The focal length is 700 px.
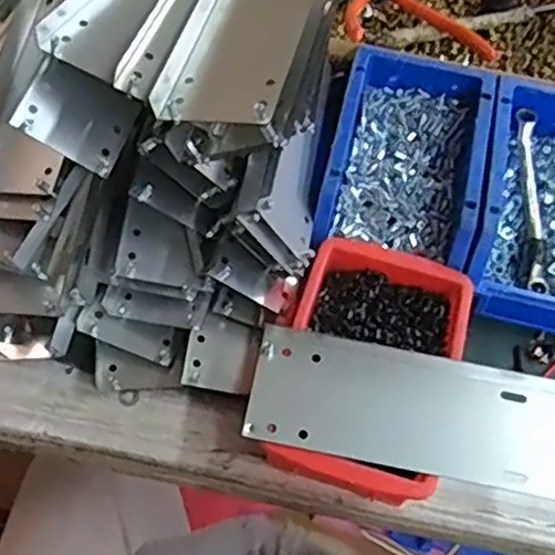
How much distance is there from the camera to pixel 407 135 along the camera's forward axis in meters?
0.513

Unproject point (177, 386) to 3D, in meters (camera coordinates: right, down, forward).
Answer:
(-0.063, 0.069, 0.445)

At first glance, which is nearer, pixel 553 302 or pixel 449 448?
pixel 449 448

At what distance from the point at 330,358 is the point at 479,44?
13.59 inches

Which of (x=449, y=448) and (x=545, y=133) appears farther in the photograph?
(x=545, y=133)

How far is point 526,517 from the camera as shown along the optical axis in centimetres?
41.7

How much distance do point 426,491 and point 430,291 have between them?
5.24 inches

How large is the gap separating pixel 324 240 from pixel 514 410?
15.2 centimetres

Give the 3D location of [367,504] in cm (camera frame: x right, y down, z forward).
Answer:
(5.3, 13.3, 41.3)

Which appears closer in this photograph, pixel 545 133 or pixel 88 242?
pixel 88 242

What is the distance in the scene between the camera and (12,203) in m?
0.418

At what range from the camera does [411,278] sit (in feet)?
1.479

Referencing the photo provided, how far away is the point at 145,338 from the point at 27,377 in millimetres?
78

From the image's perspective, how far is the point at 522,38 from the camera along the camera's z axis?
0.611m

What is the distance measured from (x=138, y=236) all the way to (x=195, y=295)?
53 millimetres

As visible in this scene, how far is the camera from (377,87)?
523mm

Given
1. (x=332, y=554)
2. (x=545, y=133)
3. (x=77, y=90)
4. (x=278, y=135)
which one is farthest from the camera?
(x=545, y=133)

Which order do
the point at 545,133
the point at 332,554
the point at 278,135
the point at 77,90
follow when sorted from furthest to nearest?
the point at 545,133 → the point at 77,90 → the point at 278,135 → the point at 332,554

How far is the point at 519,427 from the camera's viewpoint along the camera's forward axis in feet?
1.276

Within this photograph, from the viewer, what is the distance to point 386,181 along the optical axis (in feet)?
1.610

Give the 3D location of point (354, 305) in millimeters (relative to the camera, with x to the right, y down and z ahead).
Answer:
(48, 18, 442)

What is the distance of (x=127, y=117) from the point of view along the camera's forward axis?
1.425 feet

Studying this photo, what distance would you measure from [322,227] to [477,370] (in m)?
0.130
